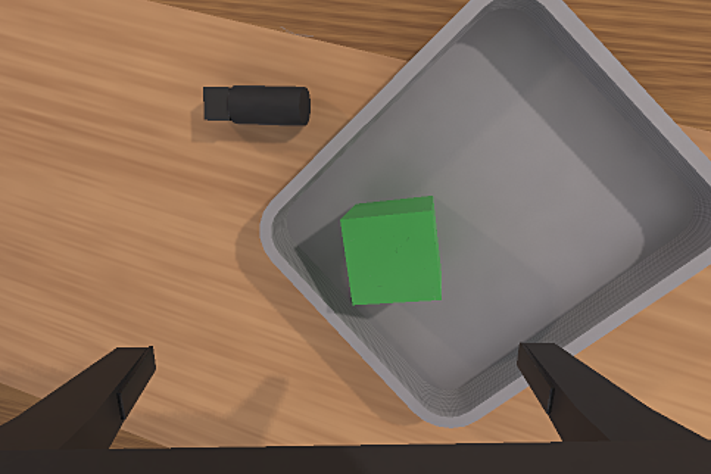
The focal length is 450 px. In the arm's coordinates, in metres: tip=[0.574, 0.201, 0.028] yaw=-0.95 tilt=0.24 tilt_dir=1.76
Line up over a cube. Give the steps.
Cube: at (392, 250)
Where the gripper would land: (379, 257)
Offset right in the picture ≈ 0.005 m
Offset up in the picture ≈ 0.003 m
Picture right, in the arm's axes = (cos(yaw), sin(yaw)) = (cos(-0.95), sin(-0.95)) = (0.582, -0.813)
Picture up, in the arm's axes = (-sin(yaw), cos(yaw)) = (0.813, 0.582)
Move = offset right × picture right + offset up × picture up = 0.005 × (0.582, -0.813) + 0.003 × (0.813, 0.582) = (0.005, -0.002) m
Target = tip + move = (0.574, 0.201) + (0.005, -0.002) = (0.579, 0.199) m
Length of the move = √(0.005² + (-0.002)²) = 0.005 m
Already lined up (within 0.02 m)? 0.005 < 0.02, so yes
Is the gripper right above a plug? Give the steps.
Plug: at (258, 105)
Where the gripper would land: (379, 257)
Offset right in the picture ≈ -0.059 m
Offset up in the picture ≈ 0.060 m
Picture right, in the arm's axes = (cos(yaw), sin(yaw)) = (cos(-0.95), sin(-0.95)) = (0.582, -0.813)
Picture up, in the arm's axes = (-sin(yaw), cos(yaw)) = (0.813, 0.582)
Move = offset right × picture right + offset up × picture up = -0.059 × (0.582, -0.813) + 0.060 × (0.813, 0.582) = (0.014, 0.083) m
Target = tip + move = (0.574, 0.201) + (0.014, 0.083) = (0.588, 0.284) m
Length of the move = √(0.014² + 0.083²) = 0.084 m
Lined up (within 0.02 m)? 0.084 ≥ 0.02, so no
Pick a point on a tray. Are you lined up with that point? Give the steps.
Tray: at (514, 202)
Where the gripper would land: (379, 257)
Offset right in the picture ≈ 0.056 m
Offset up in the picture ≈ 0.018 m
Picture right, in the arm's axes = (cos(yaw), sin(yaw)) = (cos(-0.95), sin(-0.95)) = (0.582, -0.813)
Picture up, in the arm's axes = (-sin(yaw), cos(yaw)) = (0.813, 0.582)
Move = offset right × picture right + offset up × picture up = 0.056 × (0.582, -0.813) + 0.018 × (0.813, 0.582) = (0.047, -0.035) m
Target = tip + move = (0.574, 0.201) + (0.047, -0.035) = (0.621, 0.166) m
Length of the move = √(0.047² + (-0.035)²) = 0.059 m
Lined up (within 0.02 m)? 0.059 ≥ 0.02, so no
